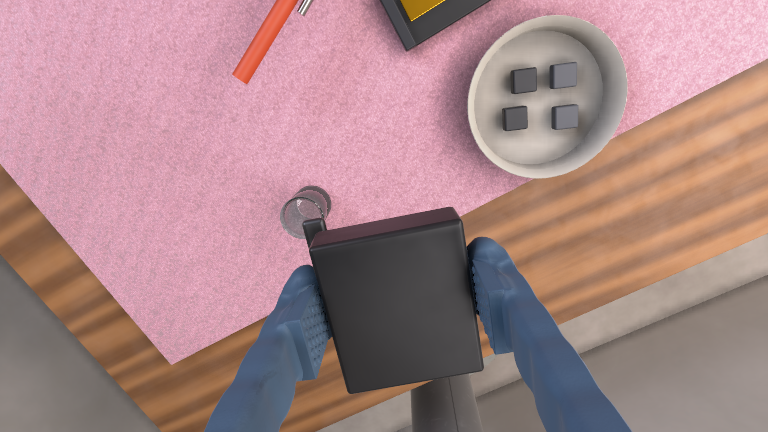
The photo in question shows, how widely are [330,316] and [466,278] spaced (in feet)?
0.184

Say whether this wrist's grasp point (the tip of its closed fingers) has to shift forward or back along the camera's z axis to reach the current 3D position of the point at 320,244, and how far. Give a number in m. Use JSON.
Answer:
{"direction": "back", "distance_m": 0.020}

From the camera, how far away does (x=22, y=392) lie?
3.942ft

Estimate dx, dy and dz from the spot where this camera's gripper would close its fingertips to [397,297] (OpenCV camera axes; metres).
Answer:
(-0.001, 0.001, -0.015)

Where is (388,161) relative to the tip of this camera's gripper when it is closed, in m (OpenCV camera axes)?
(-0.001, -0.093, 0.283)

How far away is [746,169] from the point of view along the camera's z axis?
0.455 meters

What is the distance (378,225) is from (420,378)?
0.224 feet

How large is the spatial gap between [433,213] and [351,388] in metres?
0.083

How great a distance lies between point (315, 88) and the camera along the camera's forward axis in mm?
435

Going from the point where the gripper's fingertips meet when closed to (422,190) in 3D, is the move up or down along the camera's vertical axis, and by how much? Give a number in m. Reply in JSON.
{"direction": "up", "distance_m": 0.061}

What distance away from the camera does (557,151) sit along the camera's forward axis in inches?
17.51

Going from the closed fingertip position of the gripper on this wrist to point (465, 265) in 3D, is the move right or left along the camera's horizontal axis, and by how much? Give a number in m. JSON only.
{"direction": "right", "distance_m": 0.026}

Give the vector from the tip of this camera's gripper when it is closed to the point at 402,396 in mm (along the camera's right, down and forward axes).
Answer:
(61, 622, 1277)

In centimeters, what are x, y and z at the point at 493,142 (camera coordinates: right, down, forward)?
(12.1, -8.1, 44.4)

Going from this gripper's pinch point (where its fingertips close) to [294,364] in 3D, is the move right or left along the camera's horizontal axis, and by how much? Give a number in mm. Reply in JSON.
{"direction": "left", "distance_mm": 37}

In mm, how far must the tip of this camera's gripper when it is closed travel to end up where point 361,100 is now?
308

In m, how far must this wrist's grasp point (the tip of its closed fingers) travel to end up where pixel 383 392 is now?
0.450

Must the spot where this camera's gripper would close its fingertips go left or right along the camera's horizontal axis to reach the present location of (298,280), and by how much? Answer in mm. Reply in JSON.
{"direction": "left", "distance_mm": 41}

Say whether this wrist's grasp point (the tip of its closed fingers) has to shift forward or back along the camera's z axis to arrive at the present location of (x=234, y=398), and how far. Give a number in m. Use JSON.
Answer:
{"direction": "back", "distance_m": 0.066}

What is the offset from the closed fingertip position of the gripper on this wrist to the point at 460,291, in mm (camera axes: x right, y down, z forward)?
(24, -1, -16)
